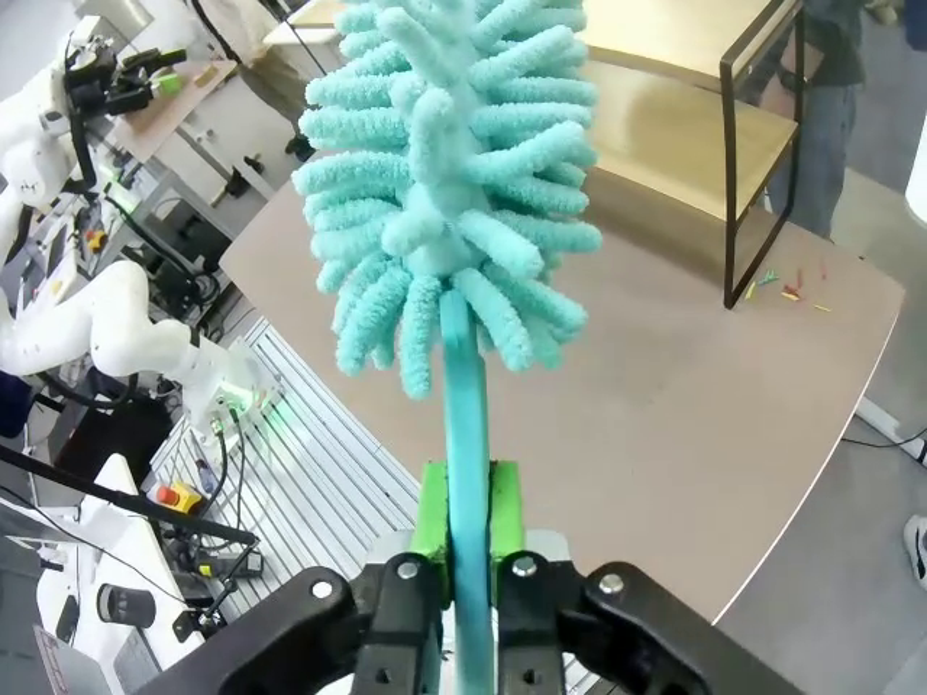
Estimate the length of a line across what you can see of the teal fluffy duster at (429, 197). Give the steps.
Actual size ≈ 6.3 cm
Endpoints: (307, 202), (582, 191)
Size in the image = sqrt((582 - 307)^2 + (202 - 191)^2) = 275 px
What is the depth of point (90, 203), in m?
2.18
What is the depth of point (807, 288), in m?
0.57
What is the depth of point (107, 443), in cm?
196.6
